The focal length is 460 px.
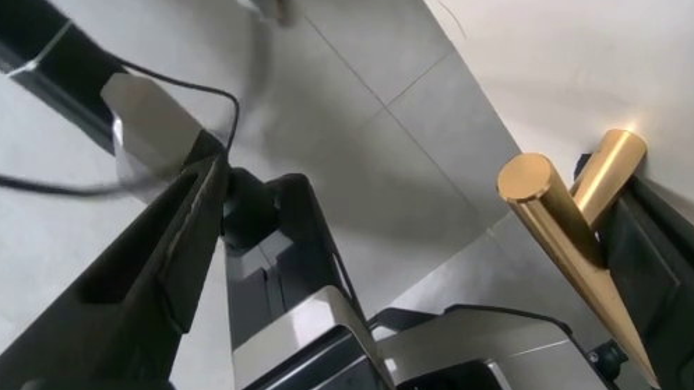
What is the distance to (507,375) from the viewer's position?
691mm

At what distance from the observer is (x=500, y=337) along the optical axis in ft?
2.35

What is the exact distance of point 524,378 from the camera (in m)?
0.68

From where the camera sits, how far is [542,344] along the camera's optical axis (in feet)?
2.24

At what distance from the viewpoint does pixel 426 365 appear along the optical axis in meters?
0.74

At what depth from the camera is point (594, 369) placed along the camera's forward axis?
0.64m

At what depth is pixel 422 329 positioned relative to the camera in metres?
0.79

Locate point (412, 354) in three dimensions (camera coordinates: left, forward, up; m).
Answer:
(-0.112, 0.766, -0.266)

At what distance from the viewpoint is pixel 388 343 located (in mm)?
795

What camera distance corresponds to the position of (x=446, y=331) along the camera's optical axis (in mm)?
765
